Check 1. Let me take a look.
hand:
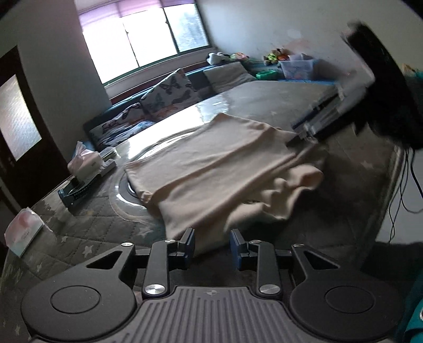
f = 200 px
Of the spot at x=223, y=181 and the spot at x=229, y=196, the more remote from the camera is the spot at x=223, y=181.
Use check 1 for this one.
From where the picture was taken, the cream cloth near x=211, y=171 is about 29.1 cm away.
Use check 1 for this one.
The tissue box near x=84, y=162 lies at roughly 44.1 cm from the camera.
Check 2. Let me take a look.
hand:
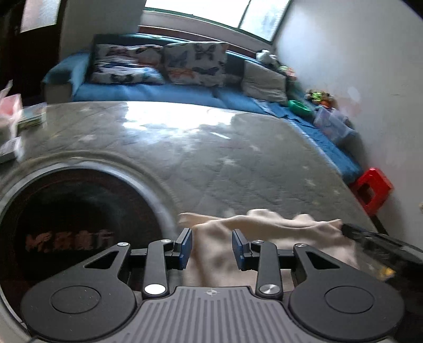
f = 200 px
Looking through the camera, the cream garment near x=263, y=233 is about 22.8 cm away.
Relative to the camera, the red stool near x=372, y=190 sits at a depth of 140.6 cm.
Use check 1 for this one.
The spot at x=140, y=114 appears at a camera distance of 187.4 cm.
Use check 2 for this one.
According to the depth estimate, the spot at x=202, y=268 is 18.2 cm from the camera.
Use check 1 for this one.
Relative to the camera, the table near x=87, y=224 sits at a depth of 30.3 cm.
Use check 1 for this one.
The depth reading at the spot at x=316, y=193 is 21.9 cm.
